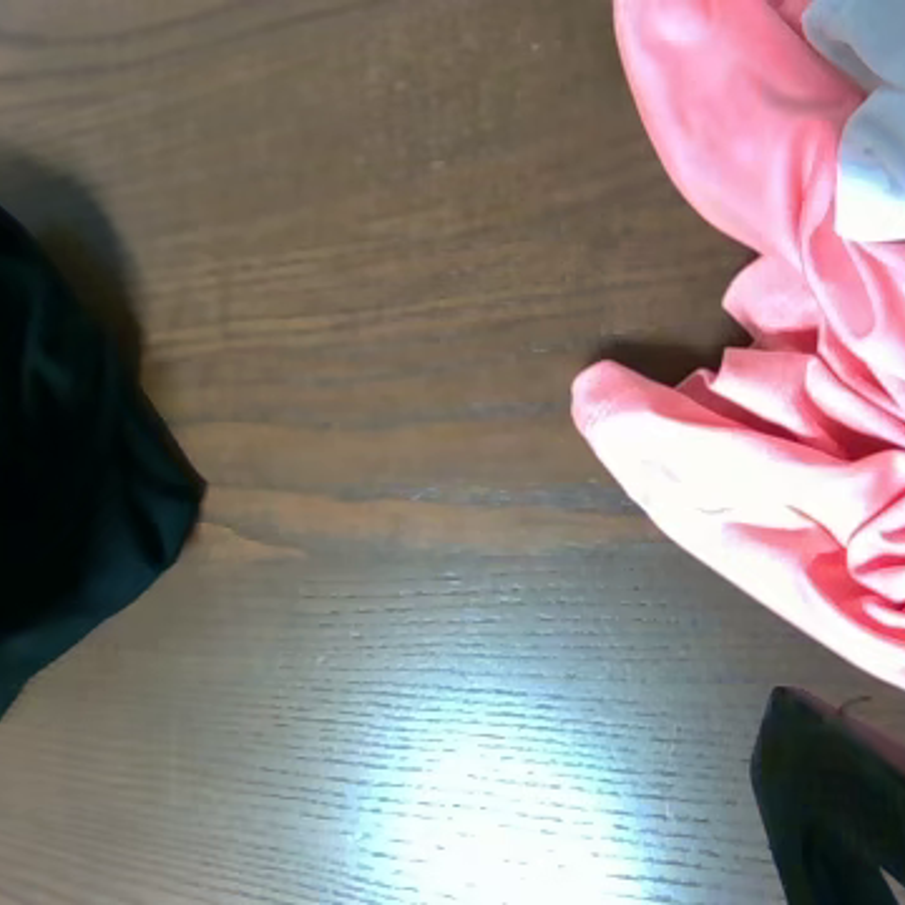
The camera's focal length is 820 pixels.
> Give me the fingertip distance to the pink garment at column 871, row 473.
around 6.8 in
